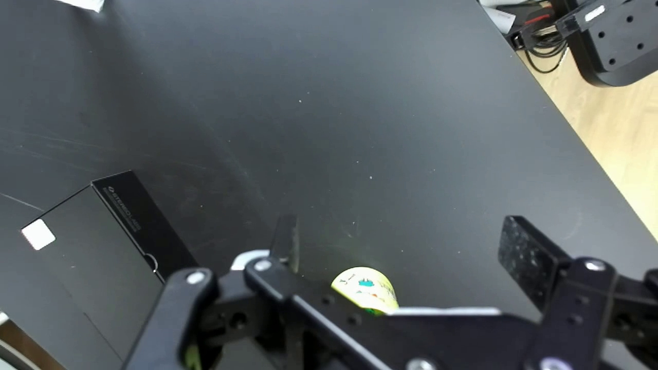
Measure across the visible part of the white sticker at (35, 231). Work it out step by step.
Actual size ≈ 2.8 cm
Edge pixels: (30, 223), (46, 246)
Size in pixels = sqrt((46 - 30)^2 + (246 - 223)^2) = 28 px
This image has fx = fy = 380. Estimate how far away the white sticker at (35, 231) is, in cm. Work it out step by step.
Distance = focal length * actual size / size in pixels = 380 * 2.8 / 28 = 38.0 cm
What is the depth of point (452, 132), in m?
0.44
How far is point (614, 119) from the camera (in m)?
1.24
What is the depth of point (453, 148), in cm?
44.1
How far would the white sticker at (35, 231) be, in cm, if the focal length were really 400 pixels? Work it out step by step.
Distance = focal length * actual size / size in pixels = 400 * 2.8 / 28 = 40.0 cm
